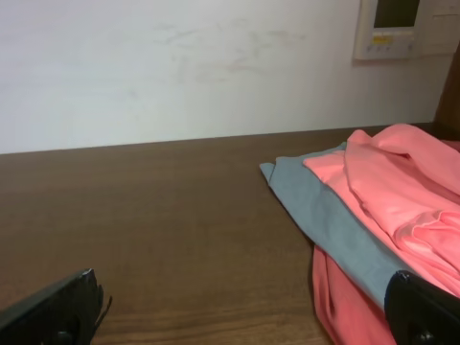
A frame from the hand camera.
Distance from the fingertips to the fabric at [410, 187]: 14.3 inches.
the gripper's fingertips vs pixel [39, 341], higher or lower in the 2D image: Higher.
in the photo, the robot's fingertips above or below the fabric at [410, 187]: Below.
